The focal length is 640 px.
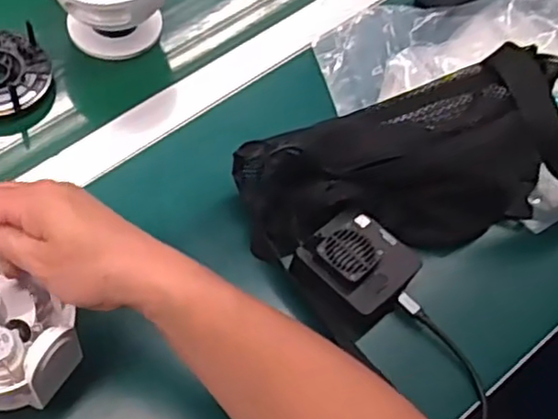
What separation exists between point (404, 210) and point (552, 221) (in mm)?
127

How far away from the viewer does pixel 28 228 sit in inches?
14.28

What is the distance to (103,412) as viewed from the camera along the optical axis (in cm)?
44.0

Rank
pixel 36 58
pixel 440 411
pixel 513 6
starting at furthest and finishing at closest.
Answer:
pixel 513 6, pixel 36 58, pixel 440 411

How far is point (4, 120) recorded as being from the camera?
0.569 meters

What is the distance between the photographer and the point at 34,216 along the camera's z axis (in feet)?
1.185

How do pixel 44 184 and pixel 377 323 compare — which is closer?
pixel 44 184

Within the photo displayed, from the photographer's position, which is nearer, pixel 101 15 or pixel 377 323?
pixel 377 323

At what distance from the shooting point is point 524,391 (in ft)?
3.806

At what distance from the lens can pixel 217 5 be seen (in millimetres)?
738

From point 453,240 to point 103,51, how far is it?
37.0cm

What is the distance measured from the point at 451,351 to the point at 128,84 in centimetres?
42.7

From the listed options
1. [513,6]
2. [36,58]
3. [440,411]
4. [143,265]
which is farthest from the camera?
[513,6]

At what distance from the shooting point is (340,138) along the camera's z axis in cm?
51.8

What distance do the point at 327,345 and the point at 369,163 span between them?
0.565ft

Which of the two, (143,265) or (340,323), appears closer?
(143,265)

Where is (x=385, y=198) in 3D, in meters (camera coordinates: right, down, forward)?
(0.081, -0.006, 0.539)

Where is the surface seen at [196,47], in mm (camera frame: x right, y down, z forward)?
(-93, -171, 722)

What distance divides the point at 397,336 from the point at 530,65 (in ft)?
0.745

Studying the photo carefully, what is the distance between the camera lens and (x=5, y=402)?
42.8 cm

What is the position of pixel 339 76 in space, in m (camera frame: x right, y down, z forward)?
(0.050, -0.118, 0.639)

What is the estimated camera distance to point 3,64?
586 mm

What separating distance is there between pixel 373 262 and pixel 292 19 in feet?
1.126
